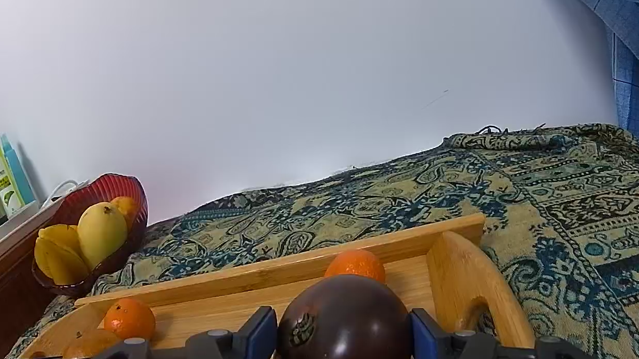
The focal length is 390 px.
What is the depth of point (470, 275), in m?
0.182
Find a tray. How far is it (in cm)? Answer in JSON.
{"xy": [437, 266], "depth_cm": 22.3}
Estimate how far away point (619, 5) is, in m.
0.385
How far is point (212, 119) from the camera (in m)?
0.596
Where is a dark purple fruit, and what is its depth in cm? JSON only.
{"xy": [345, 338], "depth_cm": 11.5}
